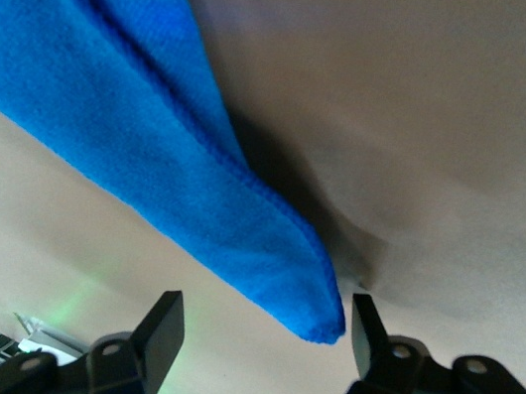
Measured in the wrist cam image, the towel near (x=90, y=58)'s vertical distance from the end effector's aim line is 96 millimeters up.
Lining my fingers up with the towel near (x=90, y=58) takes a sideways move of 43 millimeters to the left.
